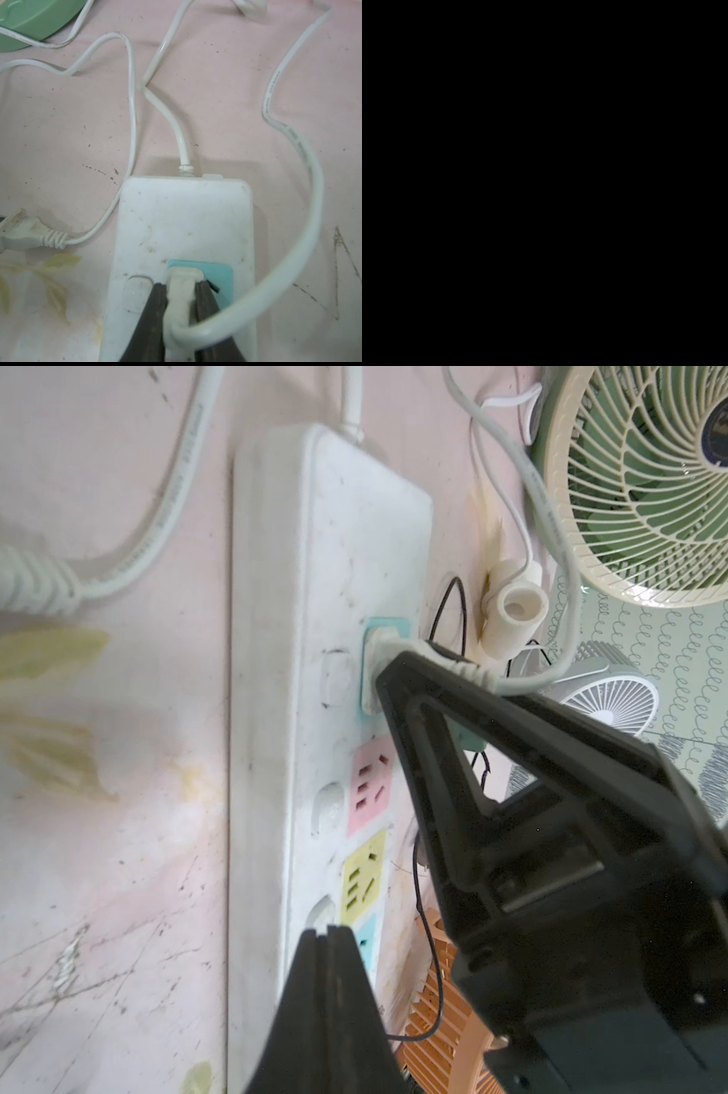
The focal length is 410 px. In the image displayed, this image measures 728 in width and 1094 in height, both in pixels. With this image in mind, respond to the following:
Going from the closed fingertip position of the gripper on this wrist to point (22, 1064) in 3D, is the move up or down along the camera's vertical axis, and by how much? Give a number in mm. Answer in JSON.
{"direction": "down", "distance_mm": 27}

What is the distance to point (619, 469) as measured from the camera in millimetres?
334

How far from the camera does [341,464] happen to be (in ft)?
0.340

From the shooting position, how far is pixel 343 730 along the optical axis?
0.132 m

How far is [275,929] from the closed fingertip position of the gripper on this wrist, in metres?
0.042

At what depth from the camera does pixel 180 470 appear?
93mm

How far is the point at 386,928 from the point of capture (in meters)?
0.273

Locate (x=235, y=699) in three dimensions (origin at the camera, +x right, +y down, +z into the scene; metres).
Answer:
(-0.039, -0.009, 0.120)

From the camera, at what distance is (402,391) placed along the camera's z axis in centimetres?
16.4

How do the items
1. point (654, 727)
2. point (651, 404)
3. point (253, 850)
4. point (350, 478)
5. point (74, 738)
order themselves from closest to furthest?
point (74, 738) < point (350, 478) < point (253, 850) < point (651, 404) < point (654, 727)

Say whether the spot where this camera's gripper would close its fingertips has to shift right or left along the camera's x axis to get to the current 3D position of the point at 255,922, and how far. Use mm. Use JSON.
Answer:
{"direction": "left", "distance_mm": 27}

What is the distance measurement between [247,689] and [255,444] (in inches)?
2.35

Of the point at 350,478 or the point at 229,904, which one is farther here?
the point at 229,904

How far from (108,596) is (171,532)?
0.022 meters

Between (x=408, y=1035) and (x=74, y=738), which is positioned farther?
(x=408, y=1035)

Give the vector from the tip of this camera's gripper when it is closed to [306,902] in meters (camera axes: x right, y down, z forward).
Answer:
(-0.011, 0.005, 0.041)

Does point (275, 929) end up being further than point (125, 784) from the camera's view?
Yes

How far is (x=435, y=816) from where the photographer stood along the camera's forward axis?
13.6 cm

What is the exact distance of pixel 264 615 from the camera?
0.356 feet

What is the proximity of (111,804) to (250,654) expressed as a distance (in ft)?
0.169

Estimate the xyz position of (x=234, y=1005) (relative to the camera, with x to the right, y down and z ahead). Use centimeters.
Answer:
(-4.8, 9.4, 14.6)

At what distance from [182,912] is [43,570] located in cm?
9.8

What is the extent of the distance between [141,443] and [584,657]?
473mm

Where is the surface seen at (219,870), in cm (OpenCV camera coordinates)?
(-4.9, 4.4, 13.4)

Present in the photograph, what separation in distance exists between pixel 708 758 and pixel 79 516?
718 mm

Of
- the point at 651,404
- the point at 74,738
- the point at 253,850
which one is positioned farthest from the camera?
the point at 651,404

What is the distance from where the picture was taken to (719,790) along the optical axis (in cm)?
57.5
